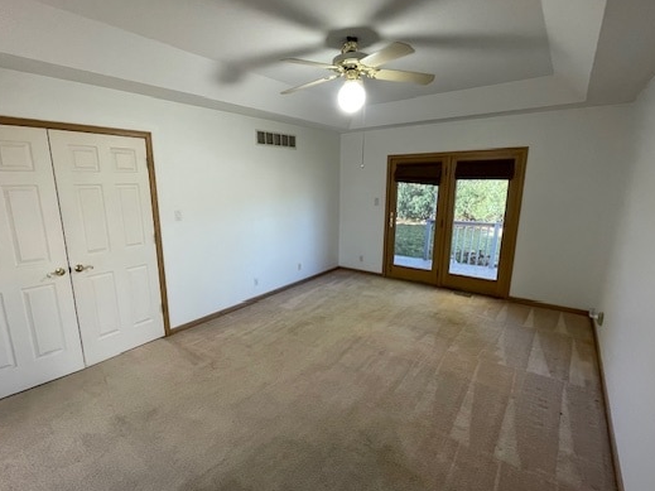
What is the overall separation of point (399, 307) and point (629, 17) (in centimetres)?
336

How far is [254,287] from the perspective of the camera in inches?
176

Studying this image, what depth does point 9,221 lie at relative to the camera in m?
2.26

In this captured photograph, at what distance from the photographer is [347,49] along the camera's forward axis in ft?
8.10

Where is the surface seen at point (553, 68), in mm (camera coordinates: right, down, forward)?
(2197, -1731, 3339)

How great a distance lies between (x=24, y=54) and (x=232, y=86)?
5.48 feet

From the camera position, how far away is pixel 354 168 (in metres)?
5.74

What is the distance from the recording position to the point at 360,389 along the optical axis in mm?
2633

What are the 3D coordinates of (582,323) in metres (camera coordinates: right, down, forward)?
(2.97, 0.93, 3.96)

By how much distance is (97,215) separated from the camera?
9.03ft

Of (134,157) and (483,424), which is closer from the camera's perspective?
(483,424)

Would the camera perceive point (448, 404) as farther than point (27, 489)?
Yes

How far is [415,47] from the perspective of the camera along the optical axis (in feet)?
9.00

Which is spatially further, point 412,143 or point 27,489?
point 412,143

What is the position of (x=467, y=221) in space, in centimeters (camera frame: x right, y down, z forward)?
(204, -35, 489)

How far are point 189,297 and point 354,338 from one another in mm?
1949

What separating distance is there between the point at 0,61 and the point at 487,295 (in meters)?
5.64

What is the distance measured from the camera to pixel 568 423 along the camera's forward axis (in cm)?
235

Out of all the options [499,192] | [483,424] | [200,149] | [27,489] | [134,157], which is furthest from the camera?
[499,192]

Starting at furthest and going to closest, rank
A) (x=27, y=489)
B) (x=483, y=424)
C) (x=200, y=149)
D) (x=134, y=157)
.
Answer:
1. (x=200, y=149)
2. (x=134, y=157)
3. (x=483, y=424)
4. (x=27, y=489)

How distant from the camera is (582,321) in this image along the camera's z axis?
4.02 metres

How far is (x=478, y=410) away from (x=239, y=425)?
1762mm

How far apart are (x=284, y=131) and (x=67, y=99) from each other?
2.61 meters
